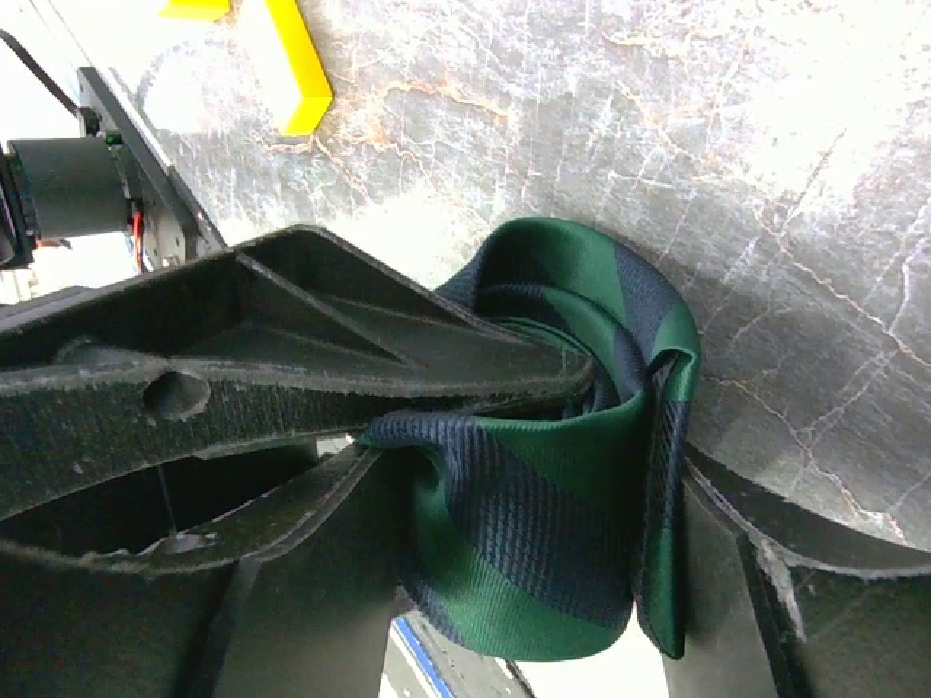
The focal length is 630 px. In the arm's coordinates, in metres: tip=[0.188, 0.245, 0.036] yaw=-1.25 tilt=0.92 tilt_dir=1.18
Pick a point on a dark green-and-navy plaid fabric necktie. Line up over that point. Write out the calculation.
Dark green-and-navy plaid fabric necktie: pixel (546, 519)
Where the gripper would land: (603, 386)
Error right in the image ≈ 0.034 m (measured parallel to the ground, though from here the point appears left of the landing spot)
Error up in the image ≈ 0.002 m
Image right, in the arm's axes = (cos(yaw), sin(yaw)) = (cos(-1.25), sin(-1.25)) = (0.315, -0.949)
Image up, in the arm's axes = (-sin(yaw), cos(yaw)) = (0.949, 0.315)
Move = error right × image right + error up × image up = 0.034 × (0.315, -0.949) + 0.002 × (0.949, 0.315) = (0.013, -0.032) m
New position = tip + move = (0.188, 0.245) + (0.013, -0.032) = (0.201, 0.213) m
Length of the move = √(0.013² + (-0.032)²) = 0.035 m
Lined up already (within 0.02 m)? 0.035 ≥ 0.02, so no
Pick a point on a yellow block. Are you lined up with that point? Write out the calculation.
Yellow block: pixel (275, 37)
Where the gripper would land: (603, 386)
Error right in the image ≈ -0.144 m
Error up in the image ≈ 0.099 m
Image right, in the arm's axes = (cos(yaw), sin(yaw)) = (cos(-1.25), sin(-1.25)) = (0.315, -0.949)
Image up, in the arm's axes = (-sin(yaw), cos(yaw)) = (0.949, 0.315)
Move = error right × image right + error up × image up = -0.144 × (0.315, -0.949) + 0.099 × (0.949, 0.315) = (0.049, 0.168) m
New position = tip + move = (0.188, 0.245) + (0.049, 0.168) = (0.237, 0.413) m
Length of the move = √(0.049² + 0.168²) = 0.175 m
Lined up (within 0.02 m)? 0.175 ≥ 0.02, so no
